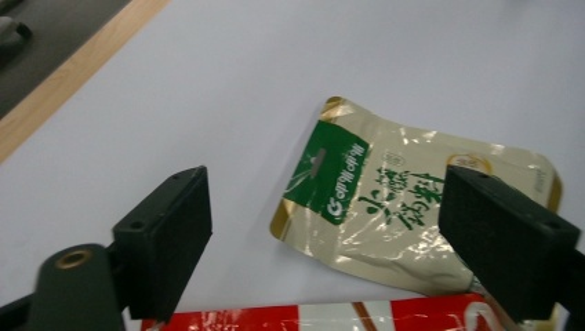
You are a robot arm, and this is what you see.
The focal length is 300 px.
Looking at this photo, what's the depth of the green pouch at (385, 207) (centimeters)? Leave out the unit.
21.4
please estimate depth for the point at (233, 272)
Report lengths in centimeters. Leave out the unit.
21.6
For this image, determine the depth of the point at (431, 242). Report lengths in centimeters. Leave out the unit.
19.2
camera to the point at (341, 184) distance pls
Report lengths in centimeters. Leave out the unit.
22.5
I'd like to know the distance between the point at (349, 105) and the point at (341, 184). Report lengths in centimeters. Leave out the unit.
6.8
